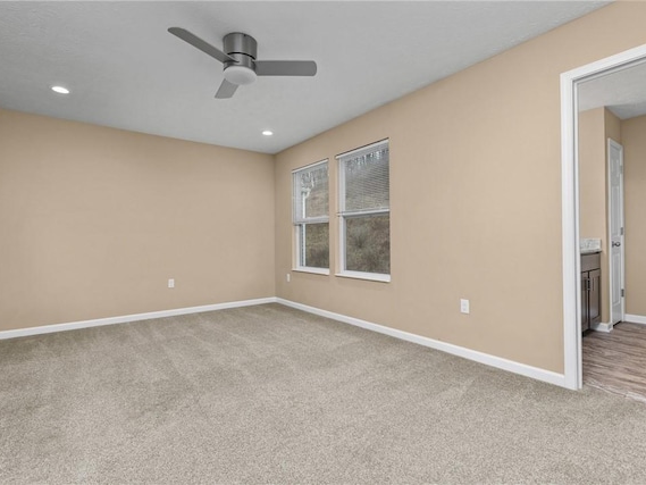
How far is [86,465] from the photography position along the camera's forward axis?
5.04ft

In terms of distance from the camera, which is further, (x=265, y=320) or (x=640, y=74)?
(x=265, y=320)

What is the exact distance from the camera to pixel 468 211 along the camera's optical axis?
2959 millimetres

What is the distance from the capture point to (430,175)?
3.25m

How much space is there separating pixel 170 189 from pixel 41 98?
5.52 feet

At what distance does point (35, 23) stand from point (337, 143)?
9.94ft

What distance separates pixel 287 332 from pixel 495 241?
228 centimetres

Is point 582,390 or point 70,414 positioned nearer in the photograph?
point 70,414

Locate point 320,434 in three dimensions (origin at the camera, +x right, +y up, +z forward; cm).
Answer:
(-1, -101, 181)

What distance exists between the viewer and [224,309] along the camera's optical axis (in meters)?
5.01

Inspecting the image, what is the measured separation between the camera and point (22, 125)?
12.1ft

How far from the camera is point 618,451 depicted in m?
1.69

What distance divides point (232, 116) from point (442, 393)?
3.47m

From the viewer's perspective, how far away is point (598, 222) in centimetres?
394

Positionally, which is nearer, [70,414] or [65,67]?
[70,414]

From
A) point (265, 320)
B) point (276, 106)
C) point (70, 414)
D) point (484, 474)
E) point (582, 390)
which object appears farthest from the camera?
point (265, 320)

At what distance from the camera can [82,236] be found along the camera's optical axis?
159 inches

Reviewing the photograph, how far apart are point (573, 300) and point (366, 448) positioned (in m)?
1.73

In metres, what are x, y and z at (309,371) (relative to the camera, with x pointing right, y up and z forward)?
(-0.11, -1.01, 2.66)

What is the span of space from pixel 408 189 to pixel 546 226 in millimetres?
1309

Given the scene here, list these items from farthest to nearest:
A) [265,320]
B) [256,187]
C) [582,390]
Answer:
[256,187] → [265,320] → [582,390]

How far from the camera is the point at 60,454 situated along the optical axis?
1603 mm

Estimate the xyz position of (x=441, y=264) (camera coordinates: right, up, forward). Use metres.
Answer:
(1.08, -0.20, 3.18)
